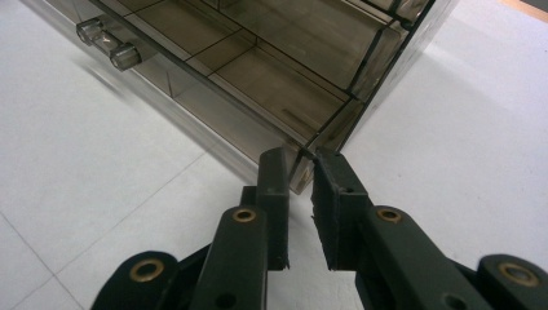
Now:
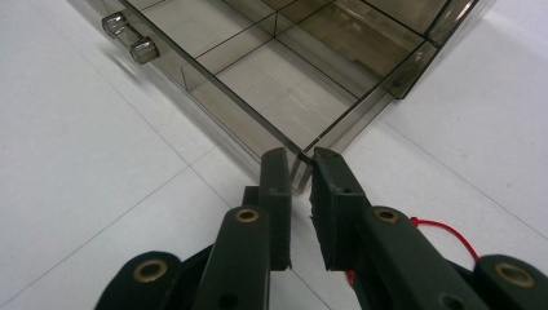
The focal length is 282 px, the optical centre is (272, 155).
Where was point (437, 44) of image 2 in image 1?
[362, 102]
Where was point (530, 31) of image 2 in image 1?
[469, 65]
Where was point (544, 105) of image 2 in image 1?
[488, 149]
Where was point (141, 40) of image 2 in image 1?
moved
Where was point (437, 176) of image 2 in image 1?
hidden
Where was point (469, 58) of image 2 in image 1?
[410, 99]
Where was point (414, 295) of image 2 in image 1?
on the gripper
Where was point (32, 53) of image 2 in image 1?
out of view
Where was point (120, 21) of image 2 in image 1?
moved
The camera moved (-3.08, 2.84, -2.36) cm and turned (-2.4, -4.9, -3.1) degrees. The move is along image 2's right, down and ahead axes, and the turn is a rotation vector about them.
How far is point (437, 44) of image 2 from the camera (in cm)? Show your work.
Same point in image 1: (362, 102)
Lens distortion: small
Corrected for the turn = (362, 102) rotated by (2.4, 4.9, 3.1) degrees = (394, 94)
Disparity in y = 94 - 44 = 50 px
Pixels from centre = 94 - 155 = -61 px
Depth = (focal length · move down - pixels from centre · move ahead) / disparity = (282 · 2.84 - (-61) · (-2.36)) / 50 = (800.88 - 143.96) / 50 = 656.92 / 50 = 13.1 cm
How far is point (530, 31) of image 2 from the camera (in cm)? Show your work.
Same point in image 1: (469, 65)
Lens distortion: small
Corrected for the turn = (469, 65) rotated by (2.4, 4.9, 3.1) degrees = (516, 58)
Disparity in y = 58 - 31 = 27 px
Pixels from centre = 58 - 155 = -97 px
Depth = (focal length · move down - pixels from centre · move ahead) / disparity = (282 · 2.84 - (-97) · (-2.36)) / 27 = (800.88 - 228.92) / 27 = 571.96 / 27 = 21.2 cm
